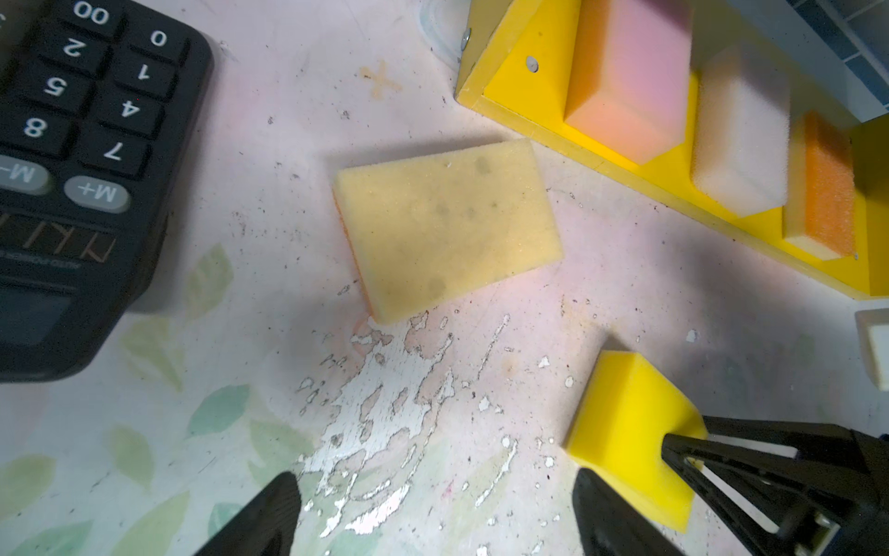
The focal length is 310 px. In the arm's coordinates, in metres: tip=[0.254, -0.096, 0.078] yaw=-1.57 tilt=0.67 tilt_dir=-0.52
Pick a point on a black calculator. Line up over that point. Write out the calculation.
Black calculator: pixel (72, 168)
Spot straight below the gripper: (377, 424)
Offset right in the picture ~ -0.114 m
Offset up in the picture ~ 0.097 m
Picture right, in the arm's axes = (cos(yaw), sin(yaw)) = (cos(-1.57), sin(-1.57)) = (0.001, -1.000)
Picture up, in the arm's axes = (-sin(yaw), cos(yaw)) = (1.000, 0.001)
Move = offset right * picture right + offset up * picture up = -0.114 * (0.001, -1.000) + 0.097 * (1.000, 0.001) = (0.097, 0.114) m
New position = tip + move = (0.254, -0.096) + (0.097, 0.114) = (0.351, 0.018) m
Distance to move = sqrt(0.097**2 + 0.114**2) = 0.150 m
Lined up before the move (within 0.02 m)? 0.150 >= 0.02, so no
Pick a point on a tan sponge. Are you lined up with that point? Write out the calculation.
Tan sponge: pixel (447, 230)
Spot straight below the gripper: (377, 424)
Offset right in the picture ~ 0.029 m
Offset up in the picture ~ 0.091 m
Picture right, in the arm's axes = (cos(yaw), sin(yaw)) = (cos(-1.57), sin(-1.57)) = (0.001, -1.000)
Picture up, in the arm's axes = (-sin(yaw), cos(yaw)) = (1.000, 0.001)
Move = offset right * picture right + offset up * picture up = 0.029 * (0.001, -1.000) + 0.091 * (1.000, 0.001) = (0.091, -0.029) m
New position = tip + move = (0.254, -0.096) + (0.091, -0.029) = (0.345, -0.125) m
Distance to move = sqrt(0.091**2 + (-0.029)**2) = 0.096 m
Lined up (within 0.02 m)? 0.096 >= 0.02, so no
